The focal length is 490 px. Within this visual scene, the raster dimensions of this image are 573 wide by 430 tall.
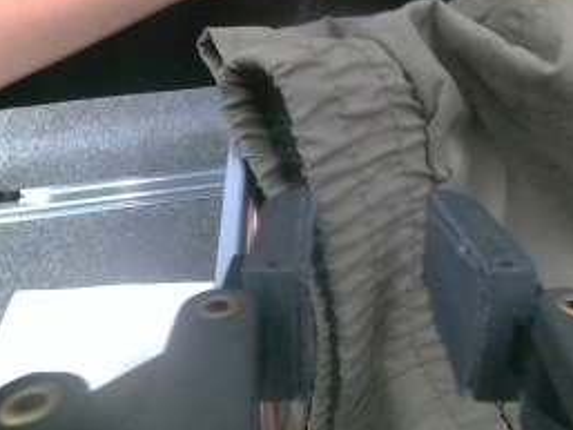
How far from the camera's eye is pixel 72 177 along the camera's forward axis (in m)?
1.210

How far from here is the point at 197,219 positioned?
109.1 centimetres

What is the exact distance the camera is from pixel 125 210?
112.8 centimetres

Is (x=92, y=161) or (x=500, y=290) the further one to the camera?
(x=92, y=161)

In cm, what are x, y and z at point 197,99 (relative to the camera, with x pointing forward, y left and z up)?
(133.5, 24.0, 31.7)

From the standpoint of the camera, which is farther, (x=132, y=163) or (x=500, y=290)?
(x=132, y=163)

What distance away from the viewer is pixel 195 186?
1150 mm

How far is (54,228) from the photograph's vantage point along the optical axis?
1119 mm

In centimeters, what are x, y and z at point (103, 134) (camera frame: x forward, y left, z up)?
(129.2, 47.2, 21.0)

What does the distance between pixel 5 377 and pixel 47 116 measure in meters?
1.335

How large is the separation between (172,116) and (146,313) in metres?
1.166

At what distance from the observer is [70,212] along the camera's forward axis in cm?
114.2

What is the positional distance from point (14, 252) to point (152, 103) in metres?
0.513

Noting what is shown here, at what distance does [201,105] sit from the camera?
1.316 metres

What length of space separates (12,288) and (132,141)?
441mm

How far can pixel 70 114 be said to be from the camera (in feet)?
4.455

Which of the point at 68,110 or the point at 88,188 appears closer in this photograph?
the point at 88,188
